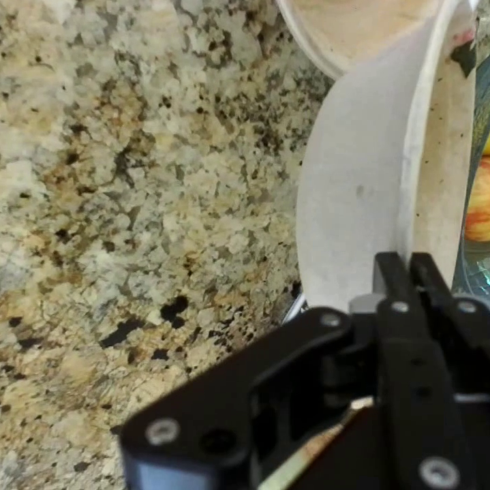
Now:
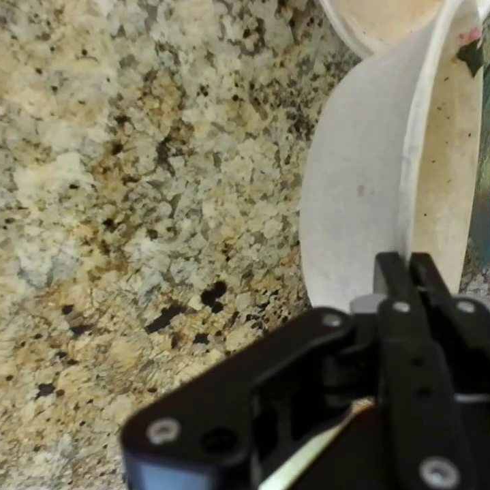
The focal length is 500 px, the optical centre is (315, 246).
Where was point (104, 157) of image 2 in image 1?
[58, 167]
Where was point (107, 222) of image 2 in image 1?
[60, 233]
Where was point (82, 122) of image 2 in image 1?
[34, 130]
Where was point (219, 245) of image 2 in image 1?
[181, 259]
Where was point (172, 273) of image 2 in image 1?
[130, 287]
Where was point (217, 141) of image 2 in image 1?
[179, 153]
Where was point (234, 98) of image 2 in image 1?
[198, 110]
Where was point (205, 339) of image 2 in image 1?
[164, 355]
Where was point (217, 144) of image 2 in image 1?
[179, 156]
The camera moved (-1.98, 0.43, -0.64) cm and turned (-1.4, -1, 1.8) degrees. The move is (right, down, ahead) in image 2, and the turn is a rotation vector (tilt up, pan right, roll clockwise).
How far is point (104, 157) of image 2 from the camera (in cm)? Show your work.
Same point in image 1: (58, 167)
Lens distortion: small
Without the rotation = (58, 167) rotated by (1.4, 1, -1.8) degrees = (65, 163)
Disparity in x = 65 - 104 = -39 px
Pixels from centre = 65 - 315 = -250 px
Depth = (focal length * move right - pixels from centre * move ahead) / disparity = (500 * (-1.98) - (-250) * (-0.64)) / (-39) = (-990 - 160) / (-39) = -1150 / (-39) = 29.5 cm
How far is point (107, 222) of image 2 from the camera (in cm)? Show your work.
Same point in image 1: (60, 233)
Lens distortion: small
Without the rotation = (60, 233) rotated by (1.4, 1, -1.8) degrees = (70, 229)
Disparity in x = 70 - 107 = -37 px
Pixels from centre = 70 - 315 = -245 px
Depth = (focal length * move right - pixels from centre * move ahead) / disparity = (500 * (-1.98) - (-245) * (-0.64)) / (-37) = (-990 - 156.8) / (-37) = -1146.8 / (-37) = 31.0 cm
